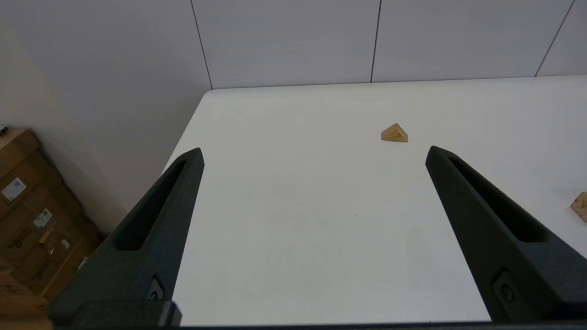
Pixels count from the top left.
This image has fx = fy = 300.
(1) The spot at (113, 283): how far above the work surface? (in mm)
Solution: ~263 millimeters
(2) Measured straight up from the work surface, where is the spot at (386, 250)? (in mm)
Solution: ~0 millimeters
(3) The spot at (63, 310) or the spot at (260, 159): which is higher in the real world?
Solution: The spot at (63, 310)
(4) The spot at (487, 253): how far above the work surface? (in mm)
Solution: ~248 millimeters
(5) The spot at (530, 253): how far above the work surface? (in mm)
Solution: ~260 millimeters
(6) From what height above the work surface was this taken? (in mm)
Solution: ~322 millimeters
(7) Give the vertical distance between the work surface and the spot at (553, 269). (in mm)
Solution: ~260 millimeters
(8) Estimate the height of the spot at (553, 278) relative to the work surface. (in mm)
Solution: ~261 millimeters
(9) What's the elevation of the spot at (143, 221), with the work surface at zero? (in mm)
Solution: ~257 millimeters
